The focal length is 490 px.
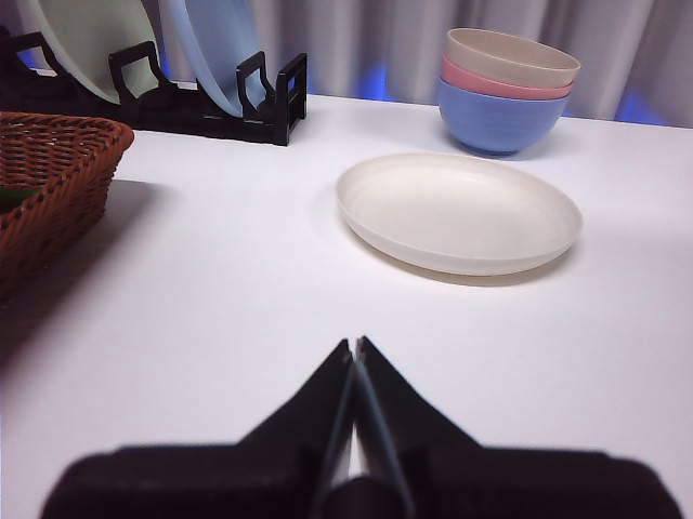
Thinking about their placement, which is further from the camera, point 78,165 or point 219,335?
point 78,165

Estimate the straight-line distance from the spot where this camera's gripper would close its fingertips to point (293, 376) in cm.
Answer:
13.8

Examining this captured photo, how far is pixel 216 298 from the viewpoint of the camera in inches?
12.31

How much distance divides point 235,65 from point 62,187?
1.214 feet

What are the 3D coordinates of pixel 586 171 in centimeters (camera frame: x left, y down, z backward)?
(-26.1, -9.8, -55.3)

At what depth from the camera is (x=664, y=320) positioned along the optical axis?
0.329 metres

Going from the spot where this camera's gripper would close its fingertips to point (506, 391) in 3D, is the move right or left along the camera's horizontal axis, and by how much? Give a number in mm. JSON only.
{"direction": "right", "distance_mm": 82}

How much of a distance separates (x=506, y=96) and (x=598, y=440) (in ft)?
1.204

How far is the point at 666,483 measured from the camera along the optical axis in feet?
0.738

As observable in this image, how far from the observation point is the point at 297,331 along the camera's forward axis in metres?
0.293

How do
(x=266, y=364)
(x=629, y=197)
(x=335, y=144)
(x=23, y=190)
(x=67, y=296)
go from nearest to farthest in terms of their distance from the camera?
(x=266, y=364) → (x=67, y=296) → (x=23, y=190) → (x=629, y=197) → (x=335, y=144)

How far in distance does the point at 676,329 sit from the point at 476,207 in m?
0.183

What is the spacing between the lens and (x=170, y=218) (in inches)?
15.47

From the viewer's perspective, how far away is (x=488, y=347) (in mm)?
293

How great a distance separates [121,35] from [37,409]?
0.526m

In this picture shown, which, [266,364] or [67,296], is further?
[67,296]

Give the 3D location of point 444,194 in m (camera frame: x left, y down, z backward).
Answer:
(-0.084, -0.060, -0.460)

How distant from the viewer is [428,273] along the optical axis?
0.357 metres

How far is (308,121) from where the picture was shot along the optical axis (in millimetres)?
634

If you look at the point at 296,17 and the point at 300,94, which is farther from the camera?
the point at 296,17

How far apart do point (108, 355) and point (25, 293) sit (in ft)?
0.275

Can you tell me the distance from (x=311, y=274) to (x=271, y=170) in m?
0.186

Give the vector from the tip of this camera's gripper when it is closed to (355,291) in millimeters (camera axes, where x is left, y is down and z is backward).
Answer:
(0, -3, -197)

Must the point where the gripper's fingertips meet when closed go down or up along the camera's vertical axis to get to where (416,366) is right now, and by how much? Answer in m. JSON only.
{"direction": "down", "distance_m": 0.035}

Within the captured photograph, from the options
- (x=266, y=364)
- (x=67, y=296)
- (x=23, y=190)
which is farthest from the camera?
(x=23, y=190)

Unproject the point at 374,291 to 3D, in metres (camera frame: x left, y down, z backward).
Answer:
(-0.013, 0.023, -0.333)

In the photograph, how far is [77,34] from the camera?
531 millimetres
